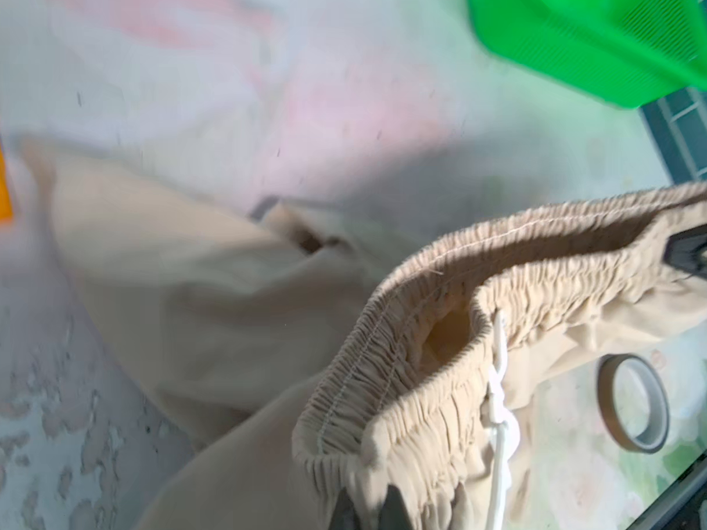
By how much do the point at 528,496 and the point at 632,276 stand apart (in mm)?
225

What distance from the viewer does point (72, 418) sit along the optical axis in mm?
220

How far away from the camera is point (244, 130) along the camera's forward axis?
31.0 centimetres

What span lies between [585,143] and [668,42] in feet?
0.702

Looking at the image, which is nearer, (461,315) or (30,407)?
(461,315)

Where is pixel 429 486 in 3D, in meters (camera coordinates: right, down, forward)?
(0.023, 0.062, 0.115)

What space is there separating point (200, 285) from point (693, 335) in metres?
0.610

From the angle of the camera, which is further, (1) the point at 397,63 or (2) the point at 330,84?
(1) the point at 397,63

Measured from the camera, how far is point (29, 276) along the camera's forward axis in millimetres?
229

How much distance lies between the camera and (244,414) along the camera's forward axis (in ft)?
0.792

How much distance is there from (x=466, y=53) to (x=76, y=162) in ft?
1.326

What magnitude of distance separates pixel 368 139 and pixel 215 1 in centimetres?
16.2

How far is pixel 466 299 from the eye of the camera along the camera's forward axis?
0.628 feet

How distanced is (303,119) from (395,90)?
11.2cm

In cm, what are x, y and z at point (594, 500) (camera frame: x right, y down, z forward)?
(23.0, 20.9, 35.7)

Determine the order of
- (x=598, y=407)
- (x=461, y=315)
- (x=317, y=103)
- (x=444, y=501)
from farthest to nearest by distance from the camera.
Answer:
(x=598, y=407), (x=317, y=103), (x=461, y=315), (x=444, y=501)

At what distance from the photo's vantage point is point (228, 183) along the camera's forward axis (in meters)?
0.292

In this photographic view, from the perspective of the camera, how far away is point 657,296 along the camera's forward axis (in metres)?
0.202

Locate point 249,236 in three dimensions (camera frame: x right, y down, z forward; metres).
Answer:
(-0.071, -0.017, 0.273)

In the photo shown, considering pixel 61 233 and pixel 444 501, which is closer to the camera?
pixel 444 501

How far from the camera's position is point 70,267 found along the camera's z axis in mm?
230

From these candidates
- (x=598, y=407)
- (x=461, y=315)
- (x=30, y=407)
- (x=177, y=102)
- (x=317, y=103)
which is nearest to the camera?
(x=461, y=315)

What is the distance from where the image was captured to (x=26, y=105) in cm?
25.3
